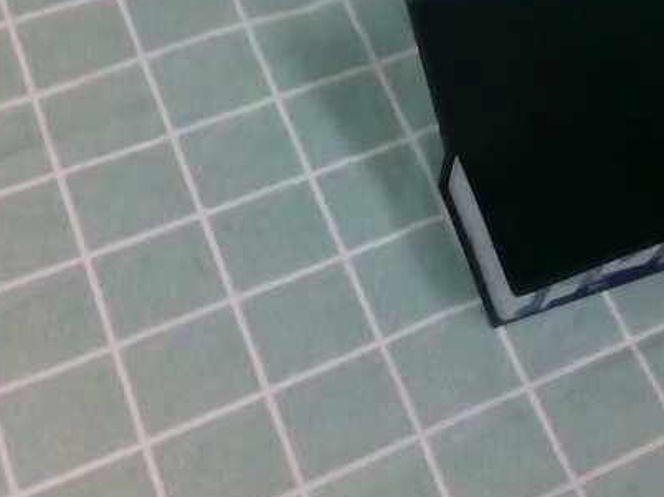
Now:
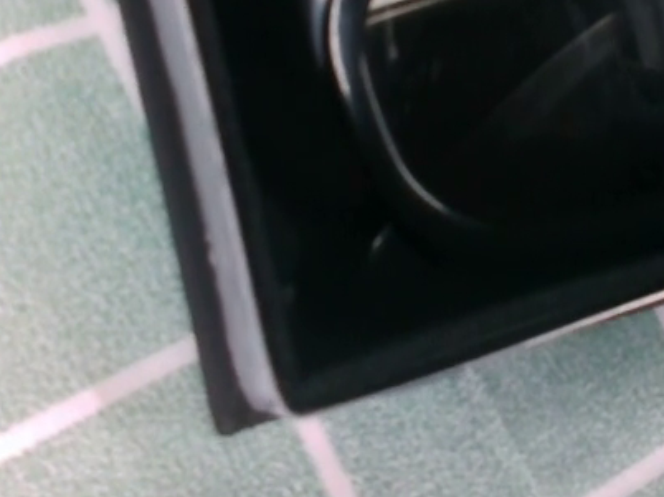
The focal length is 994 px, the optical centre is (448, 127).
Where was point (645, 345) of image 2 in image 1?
[636, 314]
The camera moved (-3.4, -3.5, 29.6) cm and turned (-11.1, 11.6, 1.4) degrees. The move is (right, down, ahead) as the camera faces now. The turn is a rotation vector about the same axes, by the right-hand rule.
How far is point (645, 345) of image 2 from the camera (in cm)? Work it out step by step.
Same point in image 1: (636, 314)
Lens distortion: small
With the camera's turn undone = (636, 314) rotated by (11.1, -11.6, -1.4) degrees = (433, 115)
Parallax in y = 115 - 345 = -230 px
Pixels from centre = 115 - 127 = -12 px
Depth = (focal length · move down - pixels from centre · move ahead) / parallax = (994 · (-3.5) - (-12) · 29.6) / (-230) = (-3479 - (-355.2)) / (-230) = -3123.8 / (-230) = 13.6 cm
